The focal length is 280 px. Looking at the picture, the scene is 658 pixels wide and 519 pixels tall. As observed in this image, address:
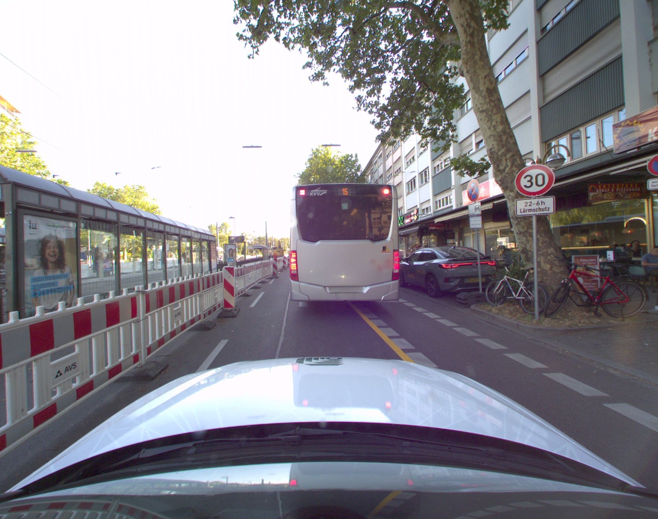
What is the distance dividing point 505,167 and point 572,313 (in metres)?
3.12

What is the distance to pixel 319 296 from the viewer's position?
645 cm

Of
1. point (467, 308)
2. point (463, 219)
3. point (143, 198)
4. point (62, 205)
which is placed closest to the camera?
point (62, 205)

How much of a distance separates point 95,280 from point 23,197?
3.36m

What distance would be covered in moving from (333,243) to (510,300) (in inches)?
174

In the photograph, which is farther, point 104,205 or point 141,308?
point 104,205

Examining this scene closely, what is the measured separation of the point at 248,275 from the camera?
425 inches

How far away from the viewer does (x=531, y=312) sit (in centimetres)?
590

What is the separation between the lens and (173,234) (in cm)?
1117

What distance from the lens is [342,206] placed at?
6.38 meters

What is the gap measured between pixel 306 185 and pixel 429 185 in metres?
20.7

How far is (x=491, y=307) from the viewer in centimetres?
683

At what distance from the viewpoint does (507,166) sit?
19.7ft

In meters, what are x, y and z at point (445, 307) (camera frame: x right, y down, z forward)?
(3.08, 1.26, 7.76)

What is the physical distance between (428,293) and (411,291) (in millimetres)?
821

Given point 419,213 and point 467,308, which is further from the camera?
point 419,213

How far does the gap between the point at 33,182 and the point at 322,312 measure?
5.99 meters

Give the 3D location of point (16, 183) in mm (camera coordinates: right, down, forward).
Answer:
(-5199, -1249, 4420)

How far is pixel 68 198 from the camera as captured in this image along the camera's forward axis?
5.32 meters

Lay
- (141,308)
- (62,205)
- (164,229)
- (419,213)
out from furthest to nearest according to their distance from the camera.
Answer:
(419,213)
(164,229)
(62,205)
(141,308)

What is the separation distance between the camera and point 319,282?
6442 mm

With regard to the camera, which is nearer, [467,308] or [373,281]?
[373,281]

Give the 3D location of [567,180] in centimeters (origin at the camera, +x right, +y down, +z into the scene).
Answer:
(736, -244, 907)
